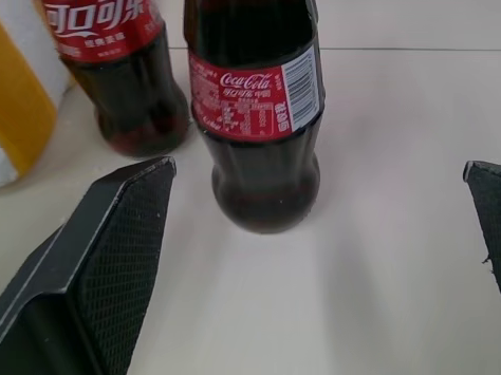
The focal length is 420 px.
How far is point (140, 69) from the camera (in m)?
0.219
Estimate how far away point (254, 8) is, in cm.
13.7
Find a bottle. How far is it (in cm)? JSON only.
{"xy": [251, 16], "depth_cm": 13.7}
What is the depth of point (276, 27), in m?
0.141
